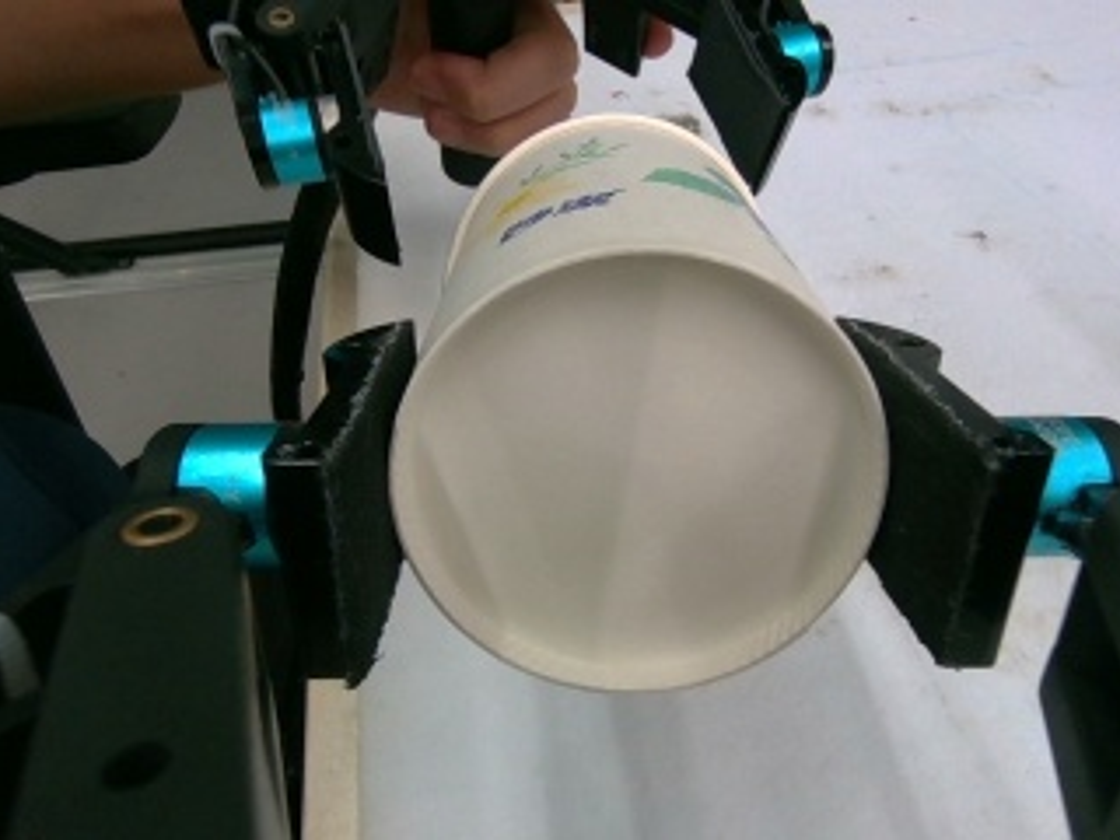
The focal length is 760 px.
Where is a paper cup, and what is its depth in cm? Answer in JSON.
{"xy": [642, 439], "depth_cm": 8.3}
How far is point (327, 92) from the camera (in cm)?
14.5
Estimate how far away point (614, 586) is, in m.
0.091
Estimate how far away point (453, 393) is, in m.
0.083
